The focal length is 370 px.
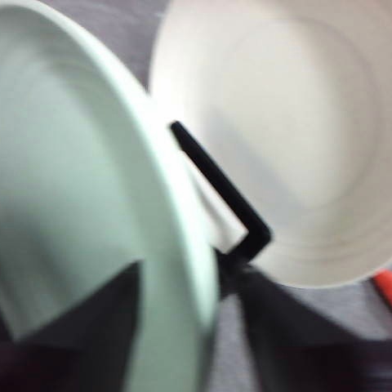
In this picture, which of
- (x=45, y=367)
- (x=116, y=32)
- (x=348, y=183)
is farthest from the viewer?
(x=116, y=32)

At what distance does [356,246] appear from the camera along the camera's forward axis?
0.205 m

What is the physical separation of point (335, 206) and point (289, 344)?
0.150 meters

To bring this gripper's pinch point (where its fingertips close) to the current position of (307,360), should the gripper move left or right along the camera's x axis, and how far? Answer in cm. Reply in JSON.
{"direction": "right", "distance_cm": 2.3}

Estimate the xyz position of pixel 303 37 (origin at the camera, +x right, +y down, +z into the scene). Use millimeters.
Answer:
(60, -88, 209)

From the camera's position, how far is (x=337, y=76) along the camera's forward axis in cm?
20.0

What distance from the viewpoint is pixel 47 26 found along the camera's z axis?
13.8 centimetres

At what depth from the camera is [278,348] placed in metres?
0.089

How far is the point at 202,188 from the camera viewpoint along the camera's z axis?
0.294 meters

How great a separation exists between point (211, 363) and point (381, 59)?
0.497ft

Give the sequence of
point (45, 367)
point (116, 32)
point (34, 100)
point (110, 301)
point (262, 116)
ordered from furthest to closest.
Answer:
point (116, 32), point (262, 116), point (34, 100), point (110, 301), point (45, 367)

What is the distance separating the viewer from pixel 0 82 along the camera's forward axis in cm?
17.9

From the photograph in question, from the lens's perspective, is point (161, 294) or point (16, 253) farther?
point (16, 253)

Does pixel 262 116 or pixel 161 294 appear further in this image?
pixel 262 116

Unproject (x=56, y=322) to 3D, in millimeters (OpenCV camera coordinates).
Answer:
(-33, 30, 88)

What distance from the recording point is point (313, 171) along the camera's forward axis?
0.745 feet

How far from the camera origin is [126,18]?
1.454ft

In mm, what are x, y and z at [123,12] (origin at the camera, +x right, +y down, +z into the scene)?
(-87, -221, 448)

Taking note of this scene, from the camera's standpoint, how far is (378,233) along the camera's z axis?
19.2cm

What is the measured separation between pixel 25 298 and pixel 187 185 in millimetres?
155

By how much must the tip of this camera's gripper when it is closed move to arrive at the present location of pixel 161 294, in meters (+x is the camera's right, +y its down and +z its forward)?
(-0.012, 0.007, 0.017)

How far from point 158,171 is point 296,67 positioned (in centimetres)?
14.5

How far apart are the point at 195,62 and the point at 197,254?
7.66 inches

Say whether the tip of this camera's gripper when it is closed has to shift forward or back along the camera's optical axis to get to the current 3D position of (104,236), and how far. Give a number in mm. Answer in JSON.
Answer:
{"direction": "forward", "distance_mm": 45}

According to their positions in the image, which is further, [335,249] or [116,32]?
[116,32]

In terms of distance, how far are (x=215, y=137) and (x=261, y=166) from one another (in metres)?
0.046

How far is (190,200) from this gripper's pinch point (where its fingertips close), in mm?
31
